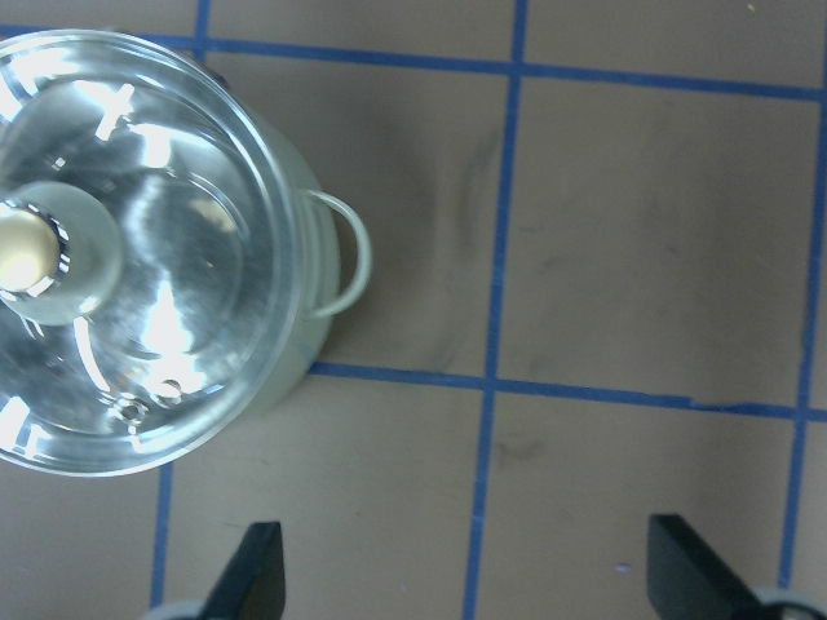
Query: If we only count the gripper's forward direction, how far is the lid from the fingertips?
A: 38 cm B: 19 cm
Result: B
Query: Sideways and up-down adjustment to point the claw at the lid?
A: right 17 cm / down 7 cm B: left 17 cm / up 7 cm C: left 17 cm / down 7 cm D: right 17 cm / up 7 cm
Result: B
